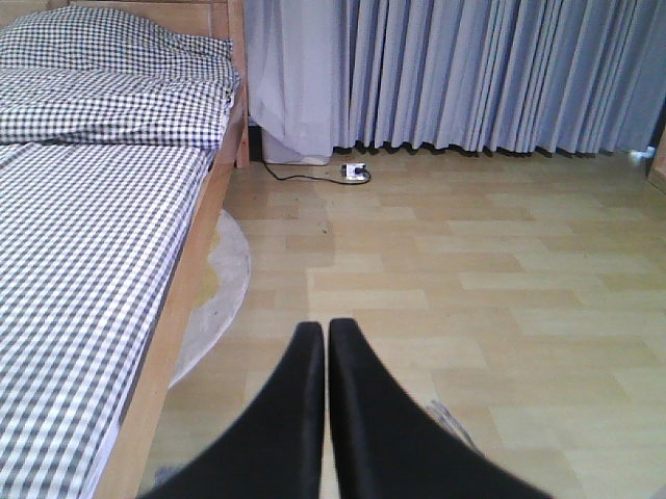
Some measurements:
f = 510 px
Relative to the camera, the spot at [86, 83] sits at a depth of 158.0 cm.
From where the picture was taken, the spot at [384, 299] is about 164.7 cm away.
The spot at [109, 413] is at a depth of 68.7 cm.
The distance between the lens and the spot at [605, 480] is 112.9 cm.
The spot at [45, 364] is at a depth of 70.5 cm.
